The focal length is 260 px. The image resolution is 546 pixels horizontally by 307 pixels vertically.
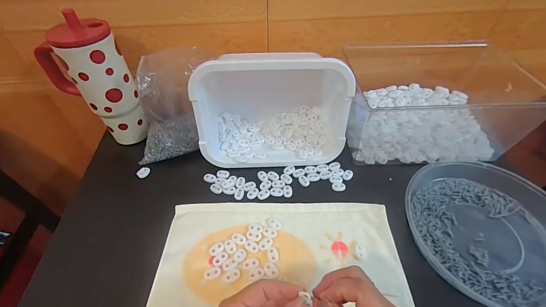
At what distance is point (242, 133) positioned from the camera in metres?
0.527

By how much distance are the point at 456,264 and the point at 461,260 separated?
1.1cm

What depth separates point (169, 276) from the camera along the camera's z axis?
355 millimetres

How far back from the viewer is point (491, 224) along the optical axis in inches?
16.12

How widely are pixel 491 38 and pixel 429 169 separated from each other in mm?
338

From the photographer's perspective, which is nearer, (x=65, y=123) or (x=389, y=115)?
(x=389, y=115)

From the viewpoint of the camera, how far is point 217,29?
489 millimetres

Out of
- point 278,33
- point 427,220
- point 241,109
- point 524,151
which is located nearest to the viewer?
point 427,220

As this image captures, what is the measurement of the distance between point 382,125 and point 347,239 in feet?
0.808

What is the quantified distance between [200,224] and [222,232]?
4.0 centimetres

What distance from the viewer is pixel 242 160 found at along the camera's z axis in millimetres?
482

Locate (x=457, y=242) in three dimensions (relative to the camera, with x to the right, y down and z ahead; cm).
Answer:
(27.2, 13.1, 38.7)

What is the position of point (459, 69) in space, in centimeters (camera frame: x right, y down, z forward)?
(41.8, -18.8, 58.8)

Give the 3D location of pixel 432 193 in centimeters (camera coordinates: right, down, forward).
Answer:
(26.8, 6.7, 44.2)

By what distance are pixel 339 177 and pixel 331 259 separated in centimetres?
14.9

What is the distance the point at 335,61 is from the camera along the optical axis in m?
0.394

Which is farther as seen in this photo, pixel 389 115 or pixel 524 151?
pixel 524 151

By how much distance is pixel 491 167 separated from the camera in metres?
0.440

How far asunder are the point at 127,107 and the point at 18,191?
456 millimetres

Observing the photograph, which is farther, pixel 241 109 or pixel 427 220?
pixel 241 109

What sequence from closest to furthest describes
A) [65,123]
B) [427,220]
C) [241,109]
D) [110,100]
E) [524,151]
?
1. [427,220]
2. [110,100]
3. [241,109]
4. [65,123]
5. [524,151]

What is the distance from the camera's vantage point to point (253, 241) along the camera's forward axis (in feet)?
1.259

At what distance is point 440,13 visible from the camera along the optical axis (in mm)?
494
